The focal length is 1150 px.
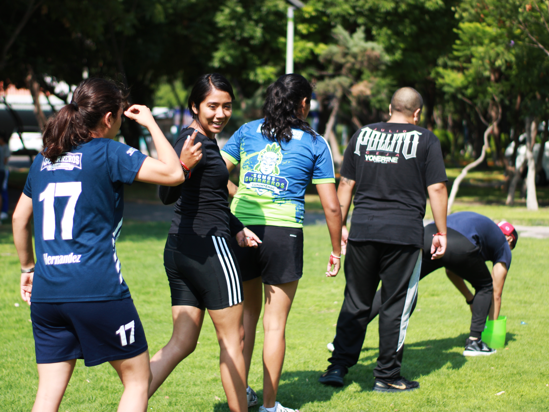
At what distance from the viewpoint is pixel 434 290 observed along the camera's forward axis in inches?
567

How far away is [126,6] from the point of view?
111 ft

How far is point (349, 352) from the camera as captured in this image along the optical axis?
8362 mm

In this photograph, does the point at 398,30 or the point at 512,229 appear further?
the point at 398,30

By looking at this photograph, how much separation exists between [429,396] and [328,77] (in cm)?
3257

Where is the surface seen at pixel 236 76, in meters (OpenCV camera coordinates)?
(-1.36, -4.71, 41.87)

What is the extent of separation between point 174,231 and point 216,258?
1.07ft

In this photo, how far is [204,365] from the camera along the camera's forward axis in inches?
355

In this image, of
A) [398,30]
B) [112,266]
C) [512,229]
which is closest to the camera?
[112,266]

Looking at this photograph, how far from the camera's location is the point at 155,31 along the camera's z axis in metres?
38.2

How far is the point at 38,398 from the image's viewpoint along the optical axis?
4808mm

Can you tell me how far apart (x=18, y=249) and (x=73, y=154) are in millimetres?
735

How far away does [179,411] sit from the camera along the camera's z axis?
286 inches

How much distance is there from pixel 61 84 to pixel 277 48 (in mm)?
23703

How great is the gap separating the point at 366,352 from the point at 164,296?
4.13 metres

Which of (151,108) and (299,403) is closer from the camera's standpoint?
(299,403)

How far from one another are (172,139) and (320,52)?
22405 millimetres

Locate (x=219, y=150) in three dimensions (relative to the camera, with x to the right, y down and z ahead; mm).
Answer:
(-293, -291, 6108)

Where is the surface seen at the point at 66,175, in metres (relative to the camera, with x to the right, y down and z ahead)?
(-0.86, -0.12, 4.75)

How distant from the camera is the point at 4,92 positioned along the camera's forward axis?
42.6 meters

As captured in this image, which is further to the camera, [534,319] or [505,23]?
[505,23]

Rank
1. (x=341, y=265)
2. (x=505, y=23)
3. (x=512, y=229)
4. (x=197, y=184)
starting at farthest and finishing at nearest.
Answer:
1. (x=505, y=23)
2. (x=341, y=265)
3. (x=512, y=229)
4. (x=197, y=184)

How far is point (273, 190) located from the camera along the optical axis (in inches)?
271
